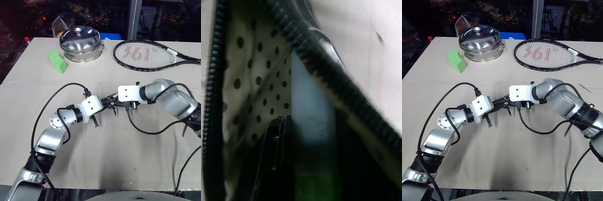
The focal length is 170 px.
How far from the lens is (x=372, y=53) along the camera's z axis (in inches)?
7.42

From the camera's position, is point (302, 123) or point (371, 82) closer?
point (302, 123)

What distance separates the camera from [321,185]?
6.9 cm

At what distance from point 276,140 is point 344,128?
0.101ft

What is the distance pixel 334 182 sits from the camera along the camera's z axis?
0.226 feet

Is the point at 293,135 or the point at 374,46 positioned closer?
the point at 293,135

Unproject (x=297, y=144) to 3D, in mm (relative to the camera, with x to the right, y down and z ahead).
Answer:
(-2, 20, 75)

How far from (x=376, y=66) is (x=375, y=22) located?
0.051 metres

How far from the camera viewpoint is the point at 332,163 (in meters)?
0.072

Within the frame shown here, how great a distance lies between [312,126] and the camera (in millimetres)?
77

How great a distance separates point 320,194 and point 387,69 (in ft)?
0.587

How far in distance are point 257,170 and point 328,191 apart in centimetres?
3.1

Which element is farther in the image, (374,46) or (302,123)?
(374,46)

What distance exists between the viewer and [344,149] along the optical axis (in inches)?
2.78

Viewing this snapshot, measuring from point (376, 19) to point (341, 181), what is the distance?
19.3 cm

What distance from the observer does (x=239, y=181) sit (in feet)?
0.198

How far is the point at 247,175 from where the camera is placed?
0.061 meters

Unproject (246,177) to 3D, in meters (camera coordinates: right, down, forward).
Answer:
(-0.021, 0.029, 0.060)

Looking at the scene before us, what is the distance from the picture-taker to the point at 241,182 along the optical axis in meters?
0.060

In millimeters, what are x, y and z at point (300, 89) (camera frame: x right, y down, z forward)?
(0, -5, 81)
